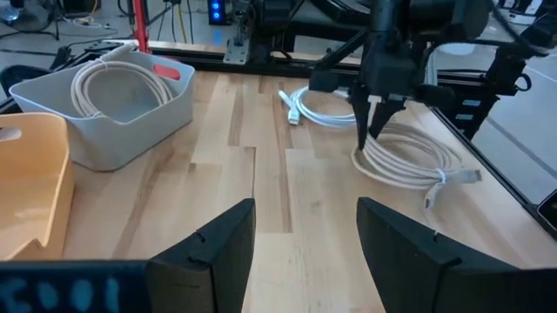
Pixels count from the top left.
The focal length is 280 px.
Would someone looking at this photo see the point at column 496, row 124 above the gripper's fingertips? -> Yep.
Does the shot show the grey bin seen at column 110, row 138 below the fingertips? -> Nope.
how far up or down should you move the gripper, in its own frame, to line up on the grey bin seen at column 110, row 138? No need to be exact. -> For the arm to point straight at the grey bin seen at column 110, row 138, its up/down shift in the gripper frame is 0.03 m down.
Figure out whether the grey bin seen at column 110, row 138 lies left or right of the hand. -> Left!
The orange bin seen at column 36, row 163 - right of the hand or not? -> nope
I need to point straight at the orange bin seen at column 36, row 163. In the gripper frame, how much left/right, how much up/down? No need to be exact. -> It's 0.29 m to the left and 0.06 m down.
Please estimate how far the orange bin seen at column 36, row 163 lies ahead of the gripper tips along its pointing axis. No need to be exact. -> About 0.20 m along the axis.
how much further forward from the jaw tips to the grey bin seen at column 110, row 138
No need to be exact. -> The grey bin seen at column 110, row 138: 0.21 m.
